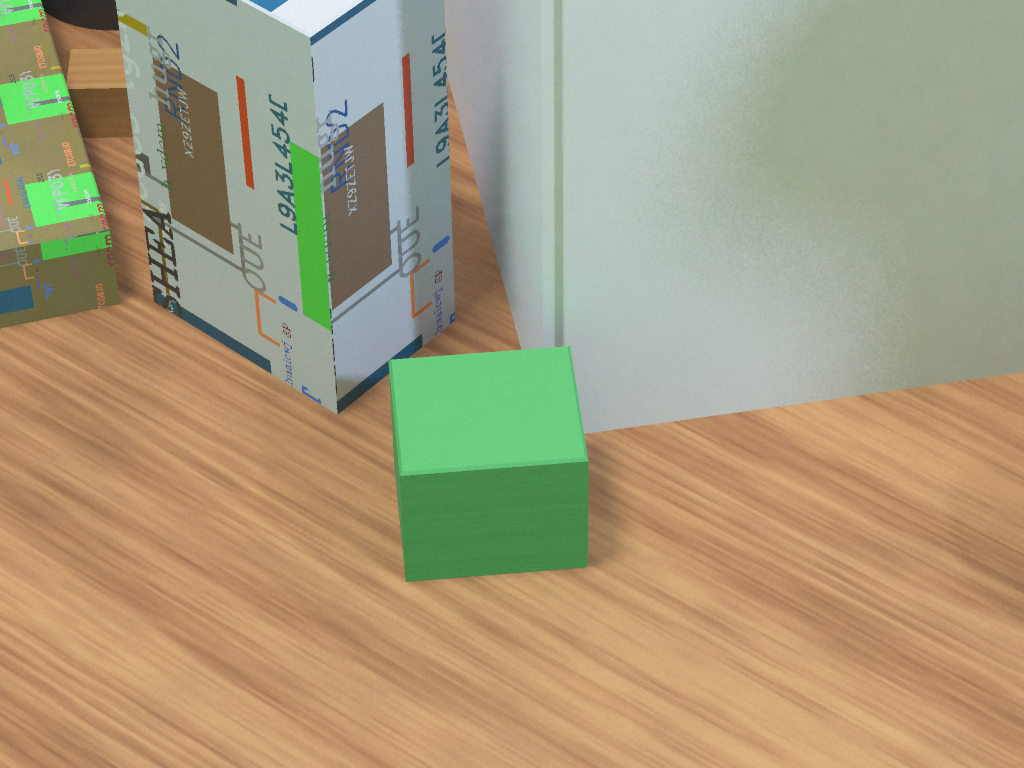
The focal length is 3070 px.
Operator: Estimate the distance that separates the block near [489, 463] and the surface at [354, 193].
Robot: It's about 4.0in.
Operator: Where along the depth axis is the block near [489, 463], counting from the camera?
Robot: Approximately 37.5in.
Operator: Is the surface at [610, 53] less than 28in from the camera?
Robot: No
Operator: Work out how far the surface at [220, 323] is from the camera's viewpoint.
Robot: The depth is 41.7in.
Operator: The surface at [16, 206] is how far from the camera?
Robot: 41.9in or so.
Operator: Compare the depth of the surface at [126, 131] and the surface at [354, 193]. Which is farther?
Robot: It would be the surface at [126, 131].
